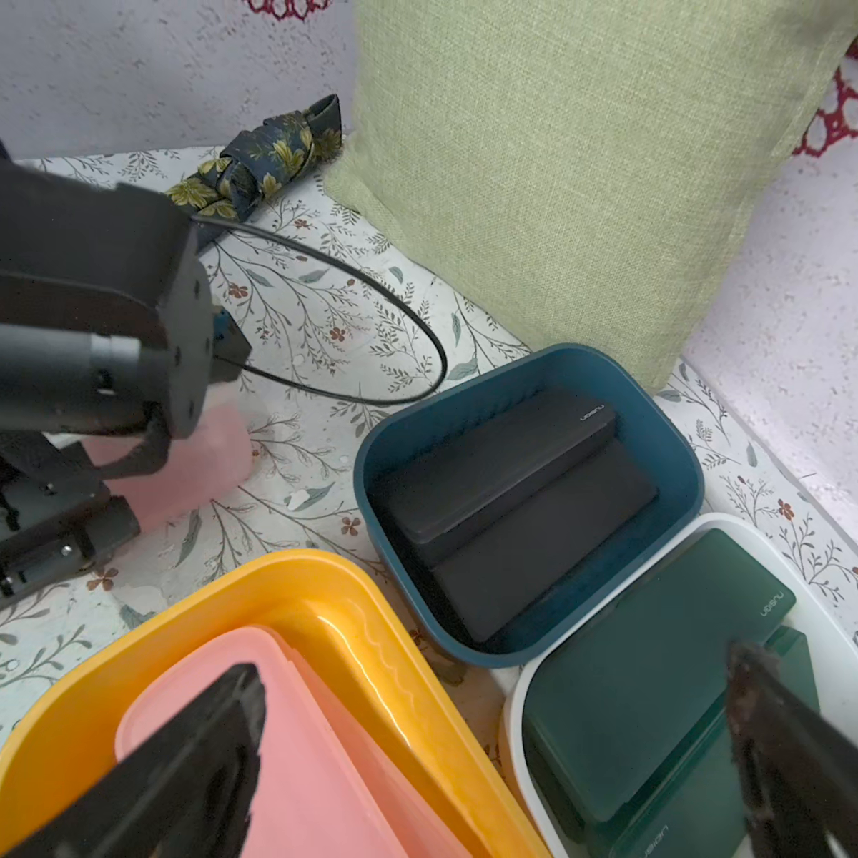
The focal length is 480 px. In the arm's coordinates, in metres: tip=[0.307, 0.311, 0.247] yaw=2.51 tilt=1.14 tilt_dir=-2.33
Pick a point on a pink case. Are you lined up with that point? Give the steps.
Pink case: pixel (312, 814)
Going straight down, the gripper lands at: (393, 769)
Gap right in the image ≈ -0.034 m
Gap up in the image ≈ -0.018 m
Image right, in the arm's axes = (cos(yaw), sin(yaw)) = (cos(2.51), sin(2.51)) = (-0.807, 0.590)
Image up, in the arm's axes = (-sin(yaw), cos(yaw)) = (-0.590, -0.807)
Move = gap right × image right + gap up × image up = -0.034 × (-0.807, 0.590) + (-0.018) × (-0.590, -0.807) = (0.038, -0.006) m
Goal = tip + move = (0.307, 0.311) + (0.038, -0.006) = (0.345, 0.305) m
Length of the move = √(0.038² + (-0.006)²) = 0.038 m
Lined up (within 0.02 m)? 0.038 ≥ 0.02, so no
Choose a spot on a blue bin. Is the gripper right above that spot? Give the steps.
Blue bin: pixel (575, 367)
Going straight down, the gripper lands at: (393, 769)
Gap right in the image ≈ 0.119 m
Gap up in the image ≈ 0.276 m
Image right, in the arm's axes = (cos(yaw), sin(yaw)) = (cos(2.51), sin(2.51)) = (-0.807, 0.590)
Image up, in the arm's axes = (-sin(yaw), cos(yaw)) = (-0.590, -0.807)
Move = gap right × image right + gap up × image up = 0.119 × (-0.807, 0.590) + 0.276 × (-0.590, -0.807) = (-0.259, -0.153) m
Goal = tip + move = (0.307, 0.311) + (-0.259, -0.153) = (0.048, 0.158) m
Length of the move = √((-0.259)² + (-0.153)²) = 0.301 m
Lined up (within 0.02 m)? 0.301 ≥ 0.02, so no
